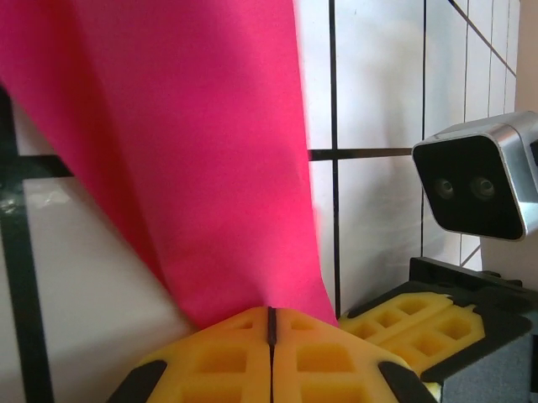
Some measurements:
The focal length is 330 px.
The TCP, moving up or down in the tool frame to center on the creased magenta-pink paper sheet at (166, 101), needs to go 61 mm up.
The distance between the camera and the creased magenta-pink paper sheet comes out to 66 mm.
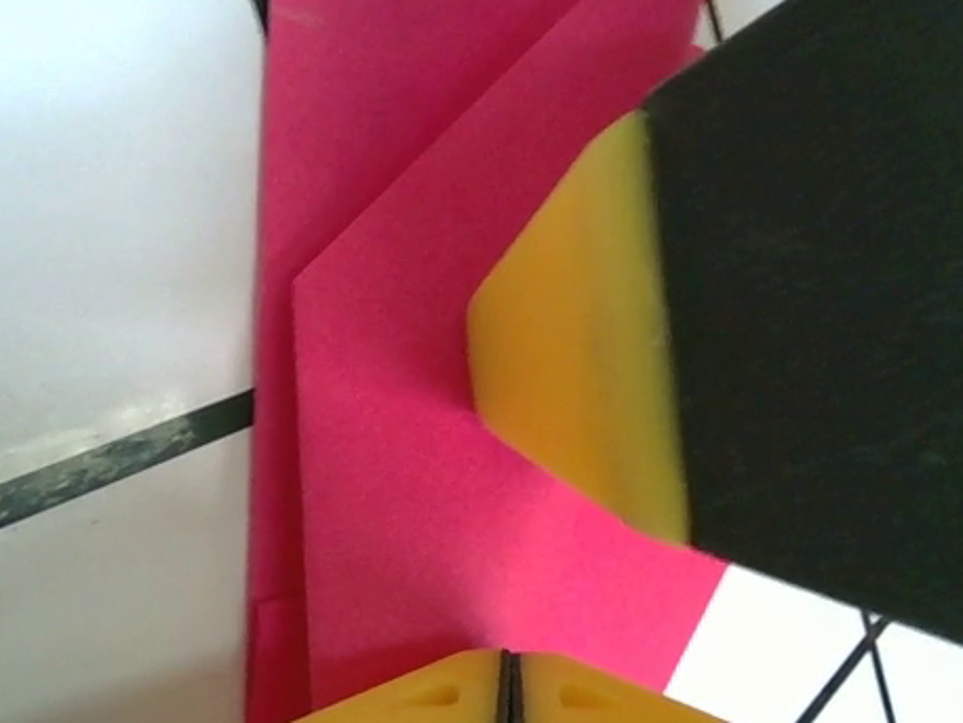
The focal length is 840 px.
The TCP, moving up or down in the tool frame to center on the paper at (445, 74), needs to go 59 mm up.
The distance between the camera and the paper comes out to 119 mm.
